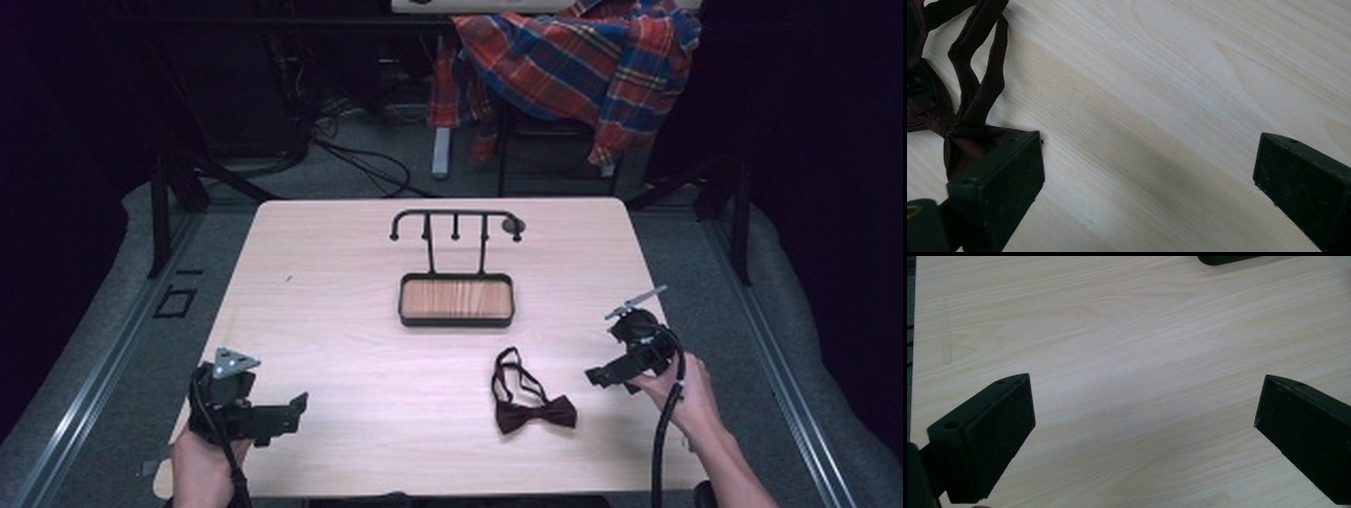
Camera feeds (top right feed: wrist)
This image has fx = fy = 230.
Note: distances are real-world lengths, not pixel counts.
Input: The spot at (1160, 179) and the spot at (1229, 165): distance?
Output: Close to 4.5cm.
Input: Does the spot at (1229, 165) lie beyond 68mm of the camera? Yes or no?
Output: yes
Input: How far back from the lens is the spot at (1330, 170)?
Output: About 6.3cm from the camera.
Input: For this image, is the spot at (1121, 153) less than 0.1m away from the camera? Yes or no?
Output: no
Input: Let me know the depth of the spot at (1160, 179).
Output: About 14.9cm.
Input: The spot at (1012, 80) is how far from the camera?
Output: 16.0cm or so.
